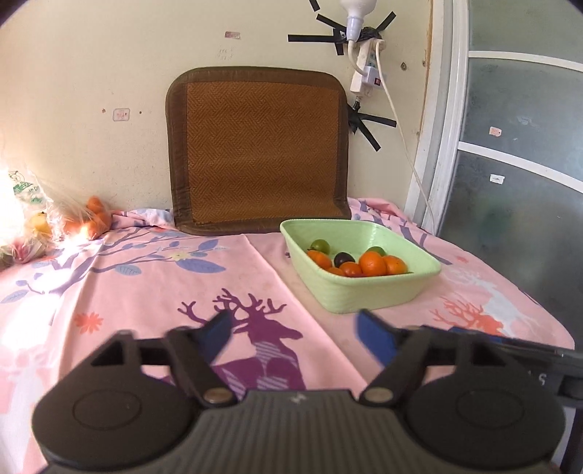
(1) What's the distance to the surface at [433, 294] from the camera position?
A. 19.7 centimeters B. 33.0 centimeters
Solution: B.
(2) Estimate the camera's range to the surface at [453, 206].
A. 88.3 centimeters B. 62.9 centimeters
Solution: B.
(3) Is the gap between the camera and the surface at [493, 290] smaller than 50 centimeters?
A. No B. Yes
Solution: B.
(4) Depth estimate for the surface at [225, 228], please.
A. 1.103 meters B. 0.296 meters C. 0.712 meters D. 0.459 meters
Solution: D.
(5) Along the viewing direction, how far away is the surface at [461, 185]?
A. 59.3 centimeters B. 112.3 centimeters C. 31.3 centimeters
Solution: A.
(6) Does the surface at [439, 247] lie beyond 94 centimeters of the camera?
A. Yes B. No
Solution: B.
